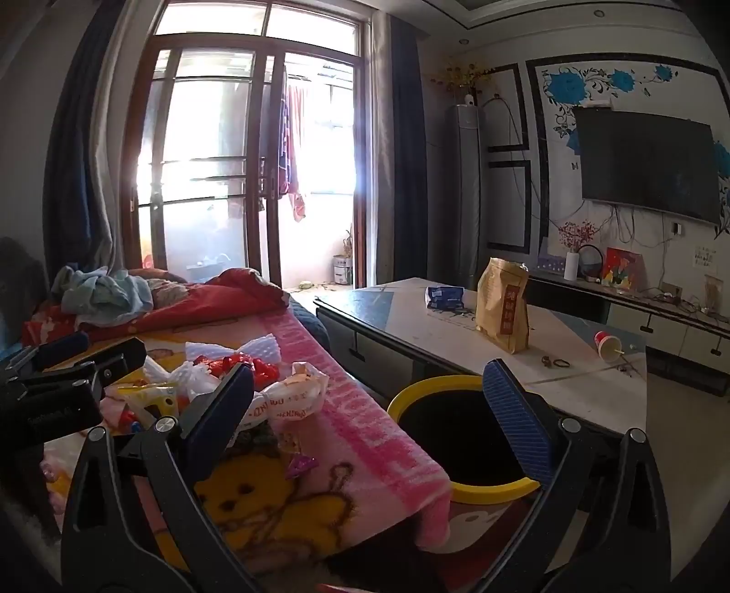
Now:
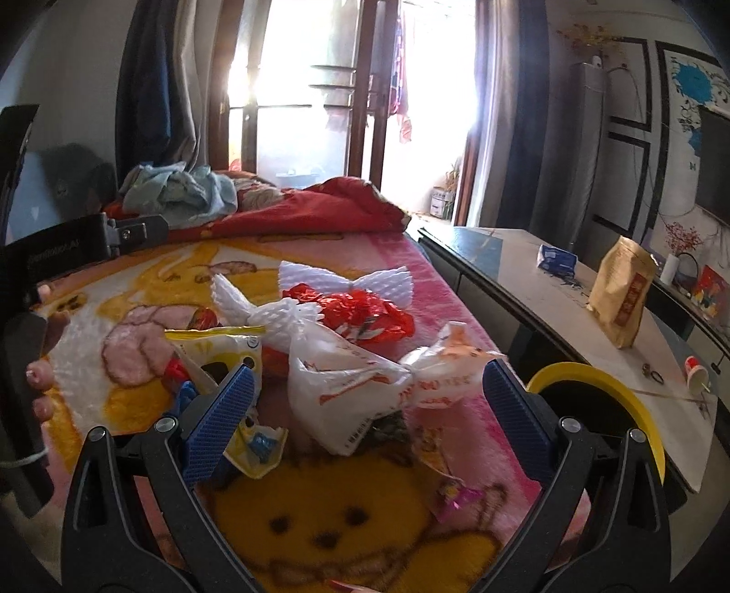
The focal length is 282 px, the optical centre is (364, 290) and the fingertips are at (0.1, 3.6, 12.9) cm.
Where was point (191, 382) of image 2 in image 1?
[138, 421]
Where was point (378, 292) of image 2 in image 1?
[251, 354]
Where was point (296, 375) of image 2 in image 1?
[192, 400]
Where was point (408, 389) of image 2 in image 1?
[262, 405]
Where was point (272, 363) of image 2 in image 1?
[183, 402]
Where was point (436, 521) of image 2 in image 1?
[299, 488]
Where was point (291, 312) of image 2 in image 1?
[190, 370]
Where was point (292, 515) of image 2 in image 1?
[205, 493]
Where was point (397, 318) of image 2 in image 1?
[263, 368]
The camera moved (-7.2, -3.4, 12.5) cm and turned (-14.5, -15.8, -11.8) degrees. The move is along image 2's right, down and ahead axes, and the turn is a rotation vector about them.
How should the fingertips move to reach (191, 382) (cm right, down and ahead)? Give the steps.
Match in image 1: (138, 421)
Lens distortion: too large to triangulate
Depth ≈ 17.4 cm
Right of the camera ≈ -12.9 cm
Down from the camera ≈ 6.8 cm
Offset = (right, down, depth) - fingertips = (-12.9, 6.8, 17.4) - (0.1, 3.6, 12.9) = (-13.0, 3.2, 4.5) cm
Between the fingers? no
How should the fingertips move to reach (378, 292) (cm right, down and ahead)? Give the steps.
Match in image 1: (251, 354)
Lens distortion: too large to triangulate
Depth ≈ 30.1 cm
Right of the camera = (x - centre x) · depth / focal length = (378 - 364) · 30.1 / 282 = 1.5 cm
Down from the camera = (y - centre y) · depth / focal length = (292 - 290) · 30.1 / 282 = 0.2 cm
Offset = (right, down, depth) - fingertips = (1.5, 0.2, 30.1) - (0.1, 3.6, 12.9) = (1.4, -3.4, 17.2) cm
Between the fingers? no
